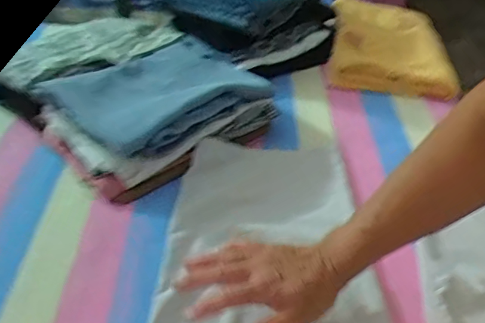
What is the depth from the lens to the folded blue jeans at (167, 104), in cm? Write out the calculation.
Edges: (32, 90), (272, 96)
Actual size parallel to the image plane ≈ 34.9 cm
Size in pixels = √((272 − 32)² + (96 − 90)²) = 240 px
Focal length ≈ 470 px
Depth = focal length × actual size ÷ size in pixels = 470 × 34.9 ÷ 240 = 68.3 cm
